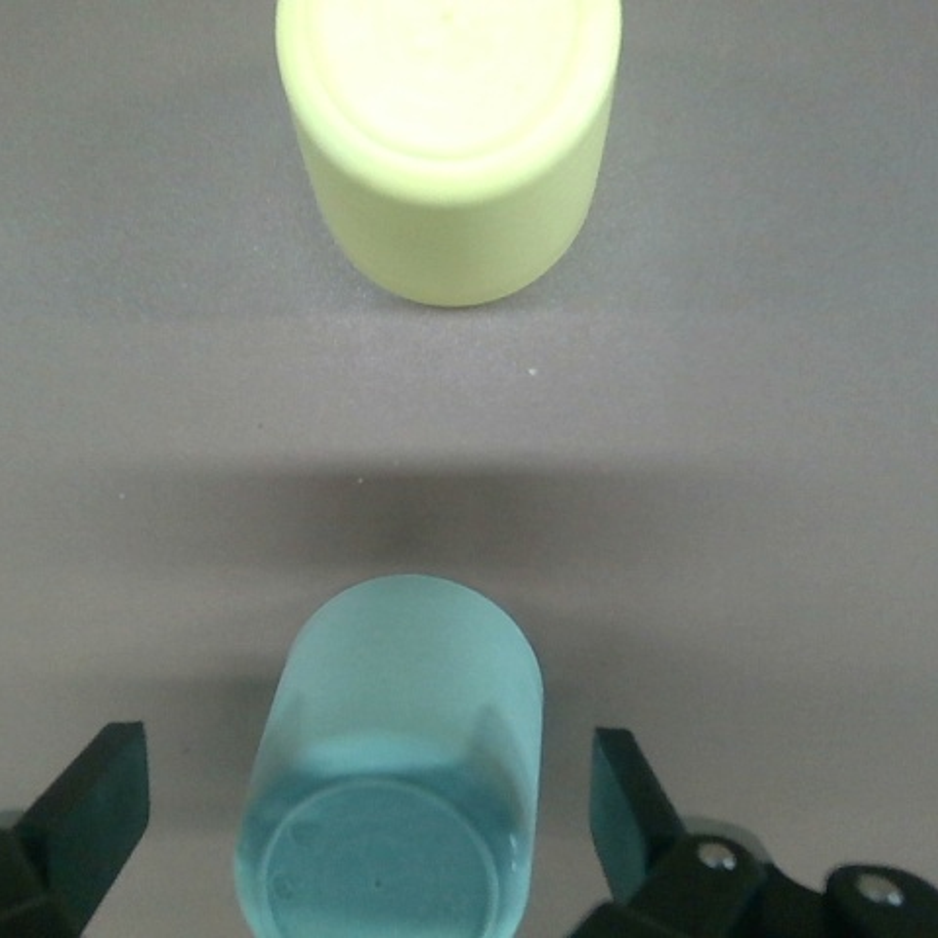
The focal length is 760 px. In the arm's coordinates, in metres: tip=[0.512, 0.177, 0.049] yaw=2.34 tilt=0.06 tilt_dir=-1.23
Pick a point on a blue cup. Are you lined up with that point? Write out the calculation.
Blue cup: at (393, 786)
Where the gripper would land: (377, 747)
Error right in the image ≈ 0.007 m
Error up in the image ≈ 0.007 m, after correcting for the viewing angle (in raw pixels, the point is below the landing spot)
Image right, in the arm's axes = (cos(yaw), sin(yaw)) = (cos(2.34), sin(2.34)) = (-0.696, 0.718)
Image up, in the arm's axes = (-sin(yaw), cos(yaw)) = (-0.718, -0.696)
Move = error right * image right + error up * image up = 0.007 * (-0.696, 0.718) + 0.007 * (-0.718, -0.696) = (-0.010, 0.000) m
Target = tip + move = (0.512, 0.177) + (-0.010, 0.000) = (0.502, 0.177) m
Length of the move = sqrt((-0.010)^2 + 0.000^2) = 0.010 m
Lined up (within 0.02 m)? 0.010 < 0.02, so yes
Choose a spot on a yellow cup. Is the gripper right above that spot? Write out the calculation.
Yellow cup: at (450, 118)
Where the gripper would land: (377, 747)
Error right in the image ≈ 0.018 m
Error up in the image ≈ 0.121 m
Image right, in the arm's axes = (cos(yaw), sin(yaw)) = (cos(2.34), sin(2.34)) = (-0.696, 0.718)
Image up, in the arm's axes = (-sin(yaw), cos(yaw)) = (-0.718, -0.696)
Move = error right * image right + error up * image up = 0.018 * (-0.696, 0.718) + 0.121 * (-0.718, -0.696) = (-0.099, -0.071) m
Target = tip + move = (0.512, 0.177) + (-0.099, -0.071) = (0.413, 0.106) m
Length of the move = sqrt((-0.099)^2 + (-0.071)^2) = 0.122 m
Lined up (within 0.02 m)? 0.122 >= 0.02, so no
